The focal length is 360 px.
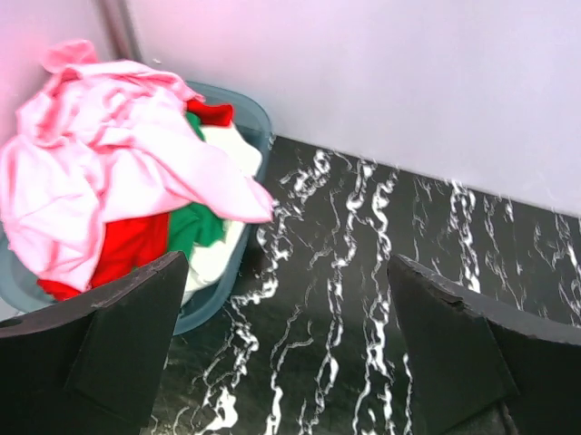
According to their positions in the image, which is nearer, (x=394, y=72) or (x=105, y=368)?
(x=105, y=368)

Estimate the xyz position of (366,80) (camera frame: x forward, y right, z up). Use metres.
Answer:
(0.463, 0.098, 0.185)

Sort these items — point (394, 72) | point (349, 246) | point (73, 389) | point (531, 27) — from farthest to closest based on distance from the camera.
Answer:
point (349, 246) → point (394, 72) → point (531, 27) → point (73, 389)

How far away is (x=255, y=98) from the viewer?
53.4 cm

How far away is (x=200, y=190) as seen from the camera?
0.362 metres

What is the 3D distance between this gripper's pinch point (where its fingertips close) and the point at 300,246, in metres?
0.347

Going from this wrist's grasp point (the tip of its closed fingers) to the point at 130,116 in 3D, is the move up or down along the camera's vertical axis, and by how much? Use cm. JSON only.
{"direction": "up", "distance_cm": 12.3}

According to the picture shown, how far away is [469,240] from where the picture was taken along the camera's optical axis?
53.6 cm

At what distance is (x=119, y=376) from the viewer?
0.306ft

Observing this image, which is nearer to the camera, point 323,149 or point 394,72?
point 394,72

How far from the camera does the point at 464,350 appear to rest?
8.7cm

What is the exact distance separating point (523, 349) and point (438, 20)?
0.411m

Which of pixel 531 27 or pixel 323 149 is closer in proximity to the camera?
pixel 531 27

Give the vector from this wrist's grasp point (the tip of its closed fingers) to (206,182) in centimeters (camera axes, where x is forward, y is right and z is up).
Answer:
(21.7, -8.6, 5.9)

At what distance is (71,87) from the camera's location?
1.167ft

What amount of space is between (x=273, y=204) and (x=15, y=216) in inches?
12.00

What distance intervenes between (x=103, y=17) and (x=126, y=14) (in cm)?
3.0

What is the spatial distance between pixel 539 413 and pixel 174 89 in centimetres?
42.2

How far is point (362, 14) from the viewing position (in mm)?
392

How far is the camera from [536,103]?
1.425 ft

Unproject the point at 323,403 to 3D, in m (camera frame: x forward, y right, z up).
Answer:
(0.397, 0.036, -0.207)

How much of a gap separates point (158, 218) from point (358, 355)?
282mm

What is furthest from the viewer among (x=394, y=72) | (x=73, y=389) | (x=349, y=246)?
(x=349, y=246)

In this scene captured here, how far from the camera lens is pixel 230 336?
0.423m

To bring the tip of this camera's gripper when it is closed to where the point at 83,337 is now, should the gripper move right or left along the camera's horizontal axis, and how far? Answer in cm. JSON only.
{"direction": "left", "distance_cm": 4.4}

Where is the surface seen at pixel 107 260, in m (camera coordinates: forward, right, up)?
(0.361, -0.189, -0.041)

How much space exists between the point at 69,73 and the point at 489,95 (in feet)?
1.587
